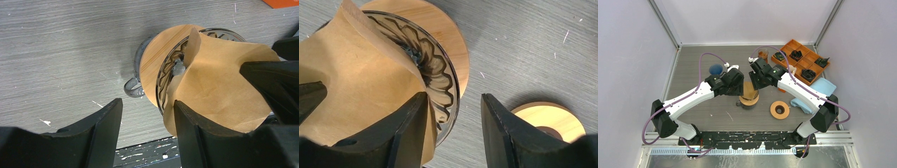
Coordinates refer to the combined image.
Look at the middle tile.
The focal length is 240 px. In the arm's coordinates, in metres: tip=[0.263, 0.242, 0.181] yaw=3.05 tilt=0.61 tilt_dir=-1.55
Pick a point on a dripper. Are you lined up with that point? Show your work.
Dripper: at (433, 63)
Spot straight below the gripper: (454, 91)
Error right in the image ~ -0.014 m
Error up in the image ~ 0.019 m
Image right, in the arm's axes = (cos(yaw), sin(yaw)) = (cos(3.05), sin(3.05)) = (-0.996, 0.091)
Image up, in the arm's axes = (-sin(yaw), cos(yaw)) = (-0.091, -0.996)
Move = error right * image right + error up * image up = -0.014 * (-0.996, 0.091) + 0.019 * (-0.091, -0.996) = (0.012, -0.020) m
New position = tip + move = (0.263, 0.242) + (0.012, -0.020) = (0.275, 0.222) m
Length of the move = sqrt(0.012**2 + (-0.020)**2) = 0.023 m
Lined up (within 0.02 m)? 0.023 >= 0.02, so no
